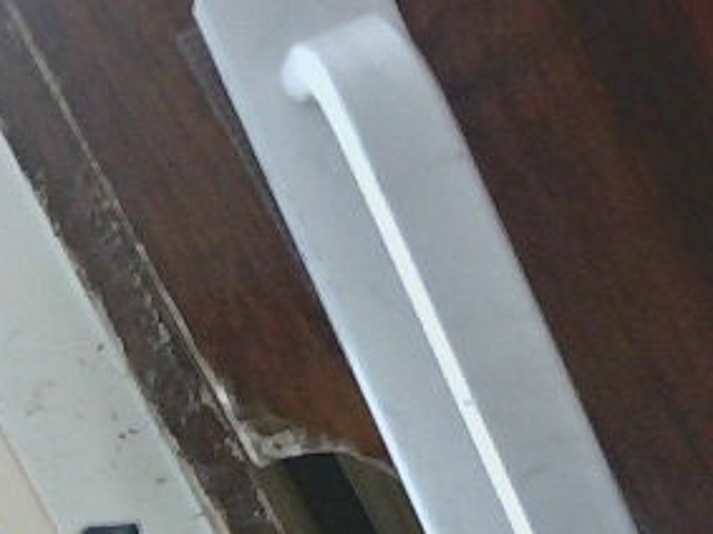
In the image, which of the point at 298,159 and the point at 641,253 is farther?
the point at 641,253

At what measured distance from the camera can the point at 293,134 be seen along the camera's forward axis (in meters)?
0.209

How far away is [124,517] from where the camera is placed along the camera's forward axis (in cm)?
24.2

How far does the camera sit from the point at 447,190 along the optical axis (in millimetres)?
180

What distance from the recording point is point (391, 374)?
0.652 ft

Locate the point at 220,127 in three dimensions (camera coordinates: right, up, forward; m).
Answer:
(-0.027, 0.028, 0.239)

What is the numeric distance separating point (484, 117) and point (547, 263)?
0.109 feet

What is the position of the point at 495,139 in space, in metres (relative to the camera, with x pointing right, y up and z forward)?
(0.029, 0.027, 0.245)

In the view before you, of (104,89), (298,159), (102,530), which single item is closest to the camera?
(102,530)

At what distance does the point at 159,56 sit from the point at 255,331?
5.9cm

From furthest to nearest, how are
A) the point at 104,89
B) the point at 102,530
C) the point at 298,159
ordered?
the point at 104,89 > the point at 298,159 > the point at 102,530

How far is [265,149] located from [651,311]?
0.091m

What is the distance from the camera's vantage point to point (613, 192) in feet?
0.810

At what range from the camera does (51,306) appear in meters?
0.242

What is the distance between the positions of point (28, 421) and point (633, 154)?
13.6cm

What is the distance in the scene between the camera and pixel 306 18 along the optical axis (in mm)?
218

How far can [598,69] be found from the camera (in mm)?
247

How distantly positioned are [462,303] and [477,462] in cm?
3.3

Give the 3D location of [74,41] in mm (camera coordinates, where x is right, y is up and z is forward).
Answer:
(-56, 45, 238)

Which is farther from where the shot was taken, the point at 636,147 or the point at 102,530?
the point at 636,147

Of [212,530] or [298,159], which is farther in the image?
[212,530]

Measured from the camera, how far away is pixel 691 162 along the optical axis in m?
0.248
